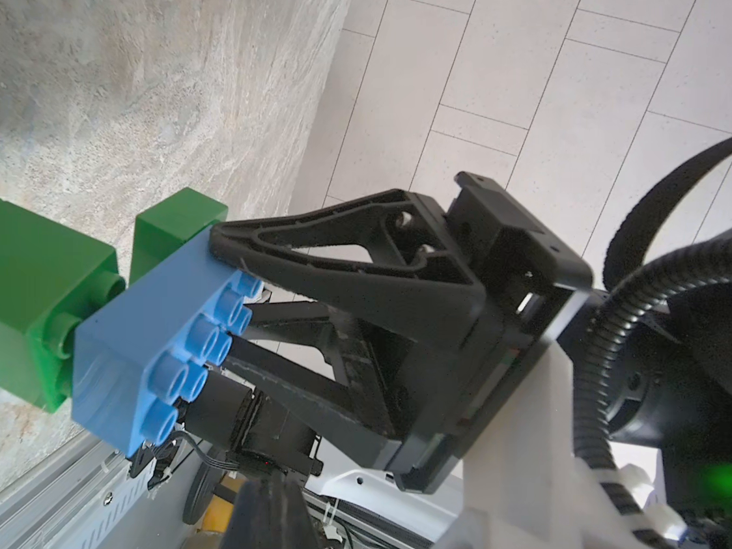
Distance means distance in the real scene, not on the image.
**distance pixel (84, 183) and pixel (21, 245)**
9.9 centimetres.

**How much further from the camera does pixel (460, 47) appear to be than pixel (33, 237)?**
55.3 centimetres.

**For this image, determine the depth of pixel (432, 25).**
64.4 centimetres.

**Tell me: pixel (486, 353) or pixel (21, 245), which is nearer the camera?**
Pixel (21, 245).

